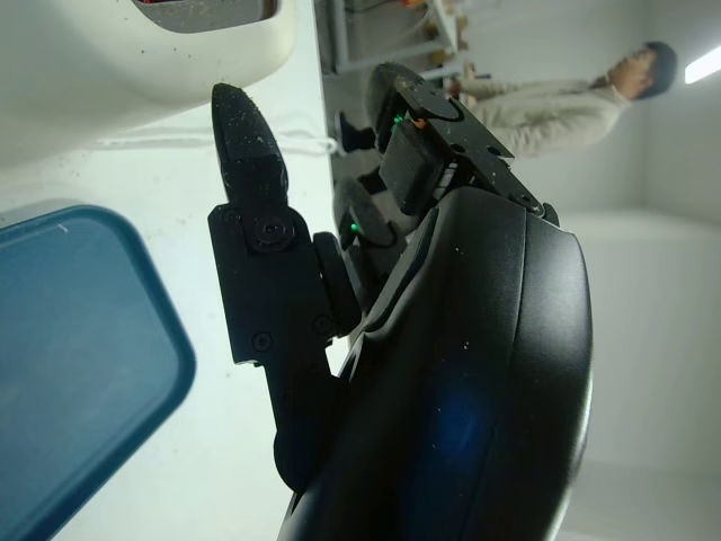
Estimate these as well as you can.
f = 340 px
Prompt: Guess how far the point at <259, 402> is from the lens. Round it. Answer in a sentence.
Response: The distance from the camera to the point at <259, 402> comes out to 39 cm.

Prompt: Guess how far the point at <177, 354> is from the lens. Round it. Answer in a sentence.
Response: The distance from the camera to the point at <177, 354> comes out to 28 cm.

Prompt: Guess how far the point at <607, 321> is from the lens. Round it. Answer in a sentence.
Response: The distance from the camera to the point at <607, 321> comes out to 301 cm.

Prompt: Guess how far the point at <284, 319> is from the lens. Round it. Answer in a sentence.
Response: The distance from the camera to the point at <284, 319> comes out to 7 cm.

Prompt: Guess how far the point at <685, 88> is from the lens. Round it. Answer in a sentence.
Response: The distance from the camera to the point at <685, 88> comes out to 282 cm.

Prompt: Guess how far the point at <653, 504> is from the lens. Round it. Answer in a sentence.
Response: The distance from the camera to the point at <653, 504> comes out to 291 cm.

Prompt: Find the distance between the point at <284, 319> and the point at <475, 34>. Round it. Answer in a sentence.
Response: Going straight from the point at <284, 319> to the point at <475, 34> covers 401 cm.

